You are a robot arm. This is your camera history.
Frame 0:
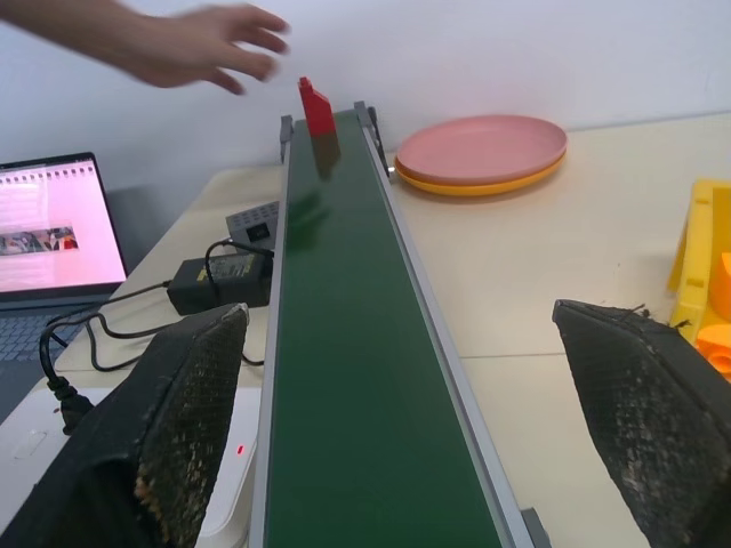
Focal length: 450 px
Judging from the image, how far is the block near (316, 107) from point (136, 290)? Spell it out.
Twenty-nine centimetres.

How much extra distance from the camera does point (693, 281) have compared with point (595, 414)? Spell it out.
Fifteen centimetres.

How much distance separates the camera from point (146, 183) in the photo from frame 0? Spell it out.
Seventy-six centimetres.

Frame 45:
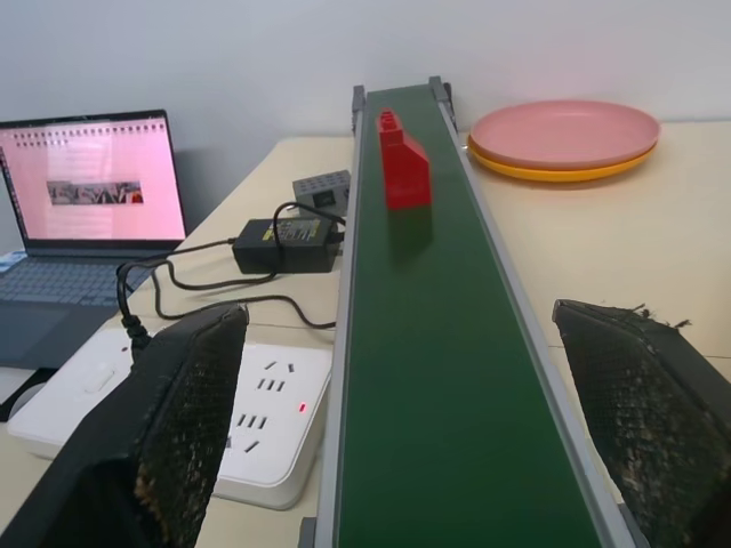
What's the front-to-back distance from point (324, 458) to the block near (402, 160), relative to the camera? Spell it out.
Fourteen centimetres.

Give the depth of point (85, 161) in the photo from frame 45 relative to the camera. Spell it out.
Eighty-three centimetres.

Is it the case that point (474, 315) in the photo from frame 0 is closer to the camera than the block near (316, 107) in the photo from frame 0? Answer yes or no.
Yes.

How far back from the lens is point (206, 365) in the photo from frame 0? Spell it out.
Eight centimetres.

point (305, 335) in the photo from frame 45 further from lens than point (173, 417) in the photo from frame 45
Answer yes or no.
Yes.

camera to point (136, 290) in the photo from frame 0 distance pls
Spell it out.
Forty-nine centimetres.

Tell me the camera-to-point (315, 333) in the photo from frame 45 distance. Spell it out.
Thirty-five centimetres.

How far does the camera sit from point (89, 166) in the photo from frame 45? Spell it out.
Eighty-three centimetres.

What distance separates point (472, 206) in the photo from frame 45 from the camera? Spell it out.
Thirty-two centimetres.

